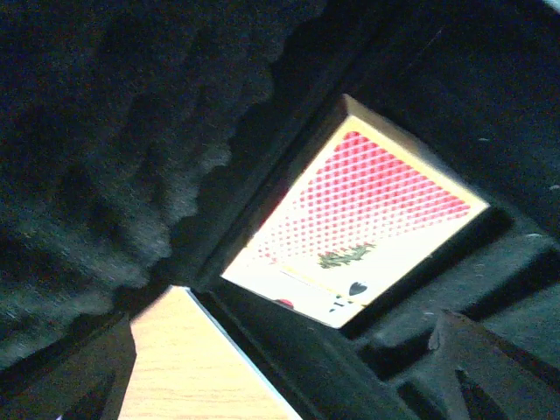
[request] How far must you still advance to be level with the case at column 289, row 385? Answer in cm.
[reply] 6 cm.
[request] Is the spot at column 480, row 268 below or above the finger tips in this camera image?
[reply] Above.
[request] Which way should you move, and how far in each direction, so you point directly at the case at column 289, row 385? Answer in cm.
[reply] Right: 0 cm and down: 10 cm.
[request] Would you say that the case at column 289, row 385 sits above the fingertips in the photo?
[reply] No.
